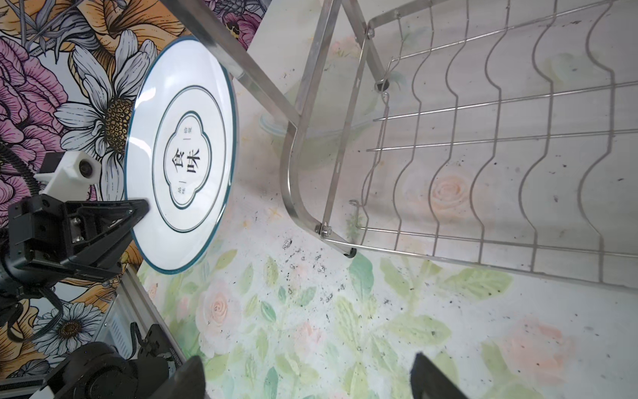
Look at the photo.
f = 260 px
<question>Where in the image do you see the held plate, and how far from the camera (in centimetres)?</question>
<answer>(182,152), 24.5cm</answer>
